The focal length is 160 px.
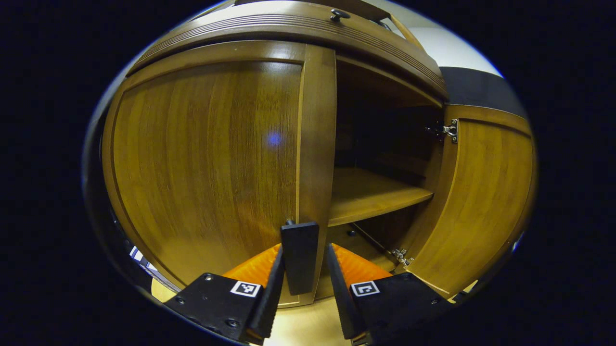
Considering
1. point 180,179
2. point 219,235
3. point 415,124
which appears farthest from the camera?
point 415,124

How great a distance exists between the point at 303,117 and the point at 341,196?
5.88 inches

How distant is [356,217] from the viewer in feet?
0.547

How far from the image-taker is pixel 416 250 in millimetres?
262

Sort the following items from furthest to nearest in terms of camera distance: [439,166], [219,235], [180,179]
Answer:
[439,166] > [219,235] > [180,179]

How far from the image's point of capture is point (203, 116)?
92 mm

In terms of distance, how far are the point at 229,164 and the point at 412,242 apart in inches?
16.32

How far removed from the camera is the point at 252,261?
9.5 cm

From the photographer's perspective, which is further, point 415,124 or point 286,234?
point 415,124

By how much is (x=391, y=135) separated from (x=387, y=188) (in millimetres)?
185

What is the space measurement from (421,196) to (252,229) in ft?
0.886

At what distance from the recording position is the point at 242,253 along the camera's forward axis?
134 mm

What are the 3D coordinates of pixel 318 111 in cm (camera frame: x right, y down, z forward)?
(0.8, -5.8, 11.6)

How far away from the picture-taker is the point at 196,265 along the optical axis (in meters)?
0.123

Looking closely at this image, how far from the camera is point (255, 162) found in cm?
11.6

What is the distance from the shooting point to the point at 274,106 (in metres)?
0.109

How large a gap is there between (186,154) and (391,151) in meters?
0.412

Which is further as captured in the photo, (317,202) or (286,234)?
(317,202)

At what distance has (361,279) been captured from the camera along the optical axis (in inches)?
2.74

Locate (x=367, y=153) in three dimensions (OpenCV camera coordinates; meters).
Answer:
(0.179, -0.074, 0.439)

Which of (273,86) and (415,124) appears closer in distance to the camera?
(273,86)

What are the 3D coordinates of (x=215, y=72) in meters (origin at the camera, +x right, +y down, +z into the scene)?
(-0.077, -0.095, 0.082)

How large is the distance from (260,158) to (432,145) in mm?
322
